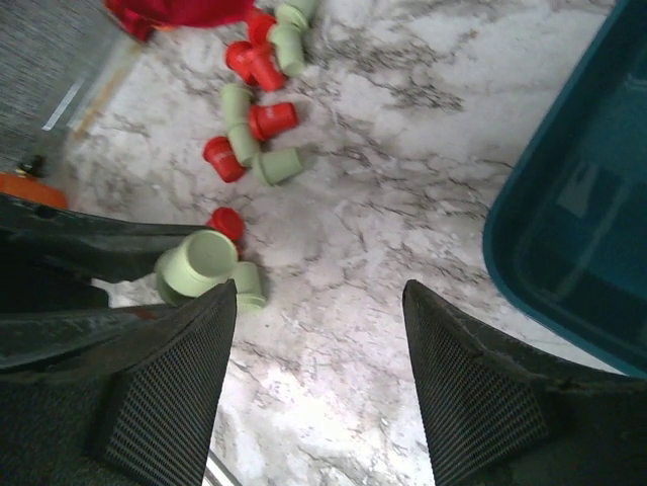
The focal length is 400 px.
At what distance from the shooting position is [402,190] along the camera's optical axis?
340 mm

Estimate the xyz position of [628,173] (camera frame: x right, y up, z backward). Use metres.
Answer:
(0.203, 0.048, -0.264)

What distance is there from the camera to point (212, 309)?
0.117 m

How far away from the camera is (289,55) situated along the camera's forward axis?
15.66 inches

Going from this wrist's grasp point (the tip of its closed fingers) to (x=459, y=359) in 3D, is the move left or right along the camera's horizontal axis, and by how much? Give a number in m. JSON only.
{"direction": "right", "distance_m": 0.036}

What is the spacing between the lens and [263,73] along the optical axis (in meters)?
0.401

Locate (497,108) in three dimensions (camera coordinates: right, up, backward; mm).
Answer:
(138, 109, -316)

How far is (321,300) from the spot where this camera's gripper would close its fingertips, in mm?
208

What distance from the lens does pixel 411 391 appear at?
0.304m

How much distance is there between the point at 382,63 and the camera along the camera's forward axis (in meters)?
0.374

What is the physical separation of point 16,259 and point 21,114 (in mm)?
584

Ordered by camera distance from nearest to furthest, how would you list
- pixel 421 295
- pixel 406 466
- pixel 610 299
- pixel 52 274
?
pixel 421 295
pixel 52 274
pixel 610 299
pixel 406 466

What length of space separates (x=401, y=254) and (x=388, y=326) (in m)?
0.060

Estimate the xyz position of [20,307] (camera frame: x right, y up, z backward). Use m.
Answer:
(-0.141, -0.029, -0.181)

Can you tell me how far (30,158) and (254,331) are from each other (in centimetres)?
52.4

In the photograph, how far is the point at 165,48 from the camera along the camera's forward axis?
0.538m

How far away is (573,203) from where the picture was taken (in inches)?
10.82

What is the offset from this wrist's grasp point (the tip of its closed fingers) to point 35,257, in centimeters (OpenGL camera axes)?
(-13.1, 1.2, -3.7)

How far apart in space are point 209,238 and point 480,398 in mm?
136

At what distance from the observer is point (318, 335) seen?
0.349 metres

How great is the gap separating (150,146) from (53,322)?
40.2cm

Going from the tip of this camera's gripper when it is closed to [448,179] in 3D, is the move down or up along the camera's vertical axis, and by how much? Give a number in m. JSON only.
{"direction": "up", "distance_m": 0.071}

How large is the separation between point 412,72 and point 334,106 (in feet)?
0.263

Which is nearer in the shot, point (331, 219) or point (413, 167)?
point (413, 167)

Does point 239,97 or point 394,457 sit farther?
point 239,97

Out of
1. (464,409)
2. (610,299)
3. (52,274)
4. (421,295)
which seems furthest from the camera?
(610,299)

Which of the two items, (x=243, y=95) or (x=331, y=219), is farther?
(x=243, y=95)
